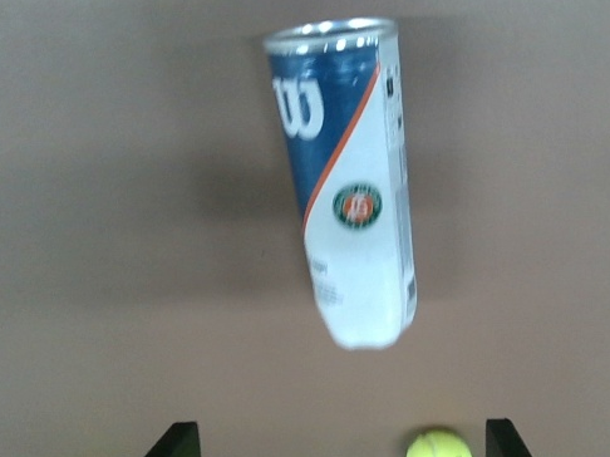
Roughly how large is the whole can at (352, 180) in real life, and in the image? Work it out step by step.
True size ≈ 22.2 cm
Opposite edges: (328, 20), (379, 347)
Size in pixels = √((379 - 328)² + (347 - 20)²) = 331 px
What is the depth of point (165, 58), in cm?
31.6
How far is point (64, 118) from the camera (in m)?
0.339
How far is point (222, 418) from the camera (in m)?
0.500
